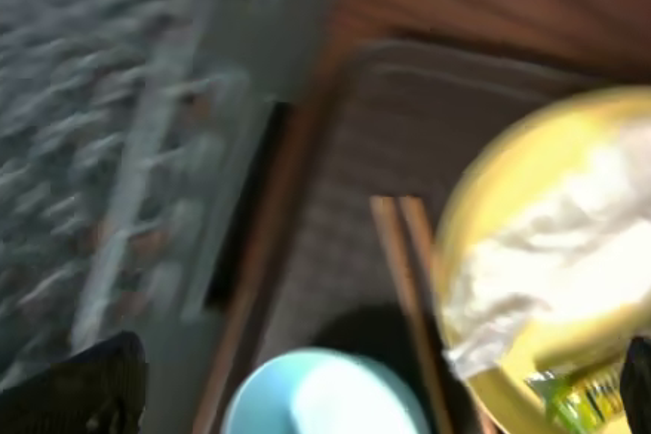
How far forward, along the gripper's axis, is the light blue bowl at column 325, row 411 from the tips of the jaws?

14.3 cm

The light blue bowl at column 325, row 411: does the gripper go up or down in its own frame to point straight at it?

Down

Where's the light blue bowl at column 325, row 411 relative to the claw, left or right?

Left

